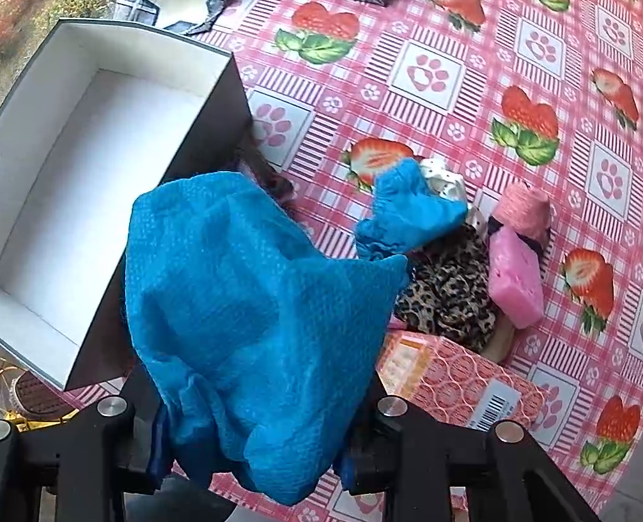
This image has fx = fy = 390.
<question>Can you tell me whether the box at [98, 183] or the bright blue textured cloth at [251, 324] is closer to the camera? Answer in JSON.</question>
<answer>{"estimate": "bright blue textured cloth"}</answer>
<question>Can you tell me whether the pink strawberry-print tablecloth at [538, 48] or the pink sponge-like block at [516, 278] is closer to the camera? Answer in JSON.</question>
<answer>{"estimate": "pink sponge-like block"}</answer>
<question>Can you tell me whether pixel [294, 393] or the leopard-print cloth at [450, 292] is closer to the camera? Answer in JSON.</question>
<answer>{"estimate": "pixel [294, 393]"}</answer>
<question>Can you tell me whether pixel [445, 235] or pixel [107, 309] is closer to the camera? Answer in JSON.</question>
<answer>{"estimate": "pixel [107, 309]"}</answer>
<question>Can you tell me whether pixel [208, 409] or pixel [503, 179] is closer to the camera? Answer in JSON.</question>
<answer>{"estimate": "pixel [208, 409]"}</answer>
